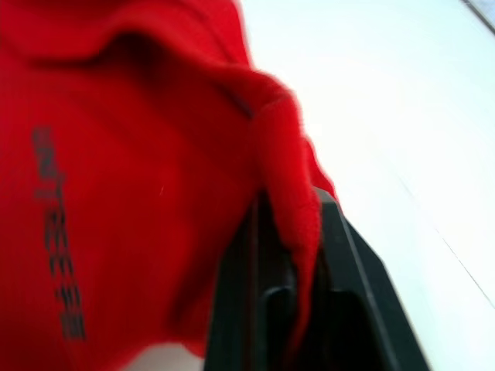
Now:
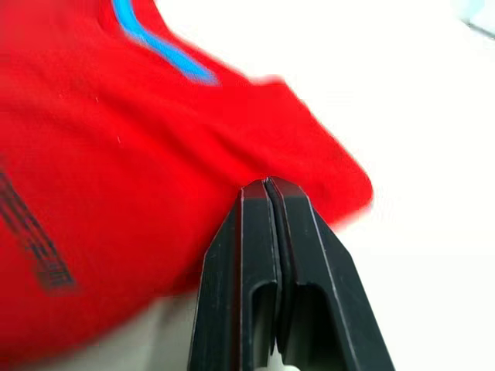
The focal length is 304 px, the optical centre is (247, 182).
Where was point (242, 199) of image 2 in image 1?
moved
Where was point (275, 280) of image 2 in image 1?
on the gripper
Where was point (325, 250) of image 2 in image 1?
on the gripper
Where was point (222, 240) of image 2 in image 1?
on the gripper
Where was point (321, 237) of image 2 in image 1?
on the gripper
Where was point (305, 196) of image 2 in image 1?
on the gripper
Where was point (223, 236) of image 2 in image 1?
on the gripper
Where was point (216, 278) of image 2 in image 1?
on the gripper
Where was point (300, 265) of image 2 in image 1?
on the gripper
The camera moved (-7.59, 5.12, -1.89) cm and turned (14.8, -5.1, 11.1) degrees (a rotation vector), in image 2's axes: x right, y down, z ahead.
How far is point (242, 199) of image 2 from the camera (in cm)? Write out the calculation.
Same point in image 1: it moved, so can't triangulate
Estimated depth ≈ 7.3 cm
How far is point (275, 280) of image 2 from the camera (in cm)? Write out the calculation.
Same point in image 1: it moves with the camera, so can't triangulate
Estimated depth ≈ 5.7 cm
